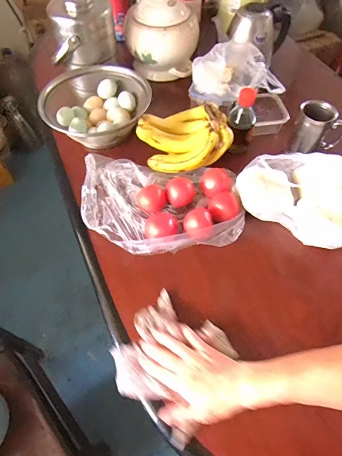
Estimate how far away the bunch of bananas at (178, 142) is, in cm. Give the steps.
Edges: (136, 134), (227, 119)
Actual size ~ 19.4 cm
Apparent size = sqrt((227 - 136)**2 + (134 - 119)**2) = 92 px
Focal length ~ 310 px
Depth = focal length * actual size / apparent size = 310 * 19.4 / 92 = 65.4 cm
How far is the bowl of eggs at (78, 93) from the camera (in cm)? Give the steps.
Edges: (37, 103), (150, 103)
Actual size ~ 26.9 cm
Apparent size = 150 - 37 = 113 px
Depth = focal length * actual size / apparent size = 310 * 26.9 / 113 = 73.8 cm
